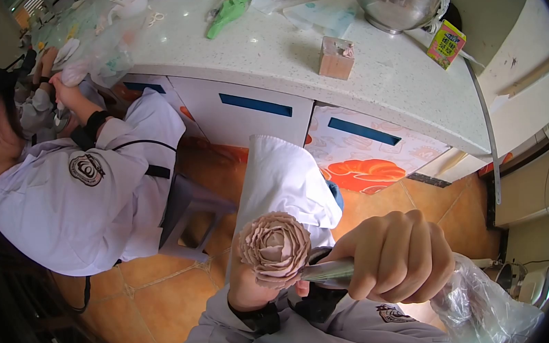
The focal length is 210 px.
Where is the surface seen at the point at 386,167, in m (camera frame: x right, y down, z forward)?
(0.427, -0.008, 0.726)

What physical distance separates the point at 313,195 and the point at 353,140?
0.24 m

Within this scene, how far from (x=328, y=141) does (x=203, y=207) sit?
51.9 centimetres

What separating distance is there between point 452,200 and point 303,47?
1.40m

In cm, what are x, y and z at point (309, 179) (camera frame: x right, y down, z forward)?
(7.8, 1.9, 46.6)

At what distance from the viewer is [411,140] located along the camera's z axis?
504mm

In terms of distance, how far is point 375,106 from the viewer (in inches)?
12.49

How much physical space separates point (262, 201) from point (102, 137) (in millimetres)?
354

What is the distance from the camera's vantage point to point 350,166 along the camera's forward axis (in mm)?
798

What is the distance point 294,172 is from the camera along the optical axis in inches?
16.26

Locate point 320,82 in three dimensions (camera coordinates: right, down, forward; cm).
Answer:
(7.5, -14.3, 31.6)

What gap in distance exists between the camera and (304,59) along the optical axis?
1.090ft

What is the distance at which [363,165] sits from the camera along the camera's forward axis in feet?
2.49

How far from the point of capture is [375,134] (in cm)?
54.8

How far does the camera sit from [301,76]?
1.047 feet

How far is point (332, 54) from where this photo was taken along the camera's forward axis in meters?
0.27
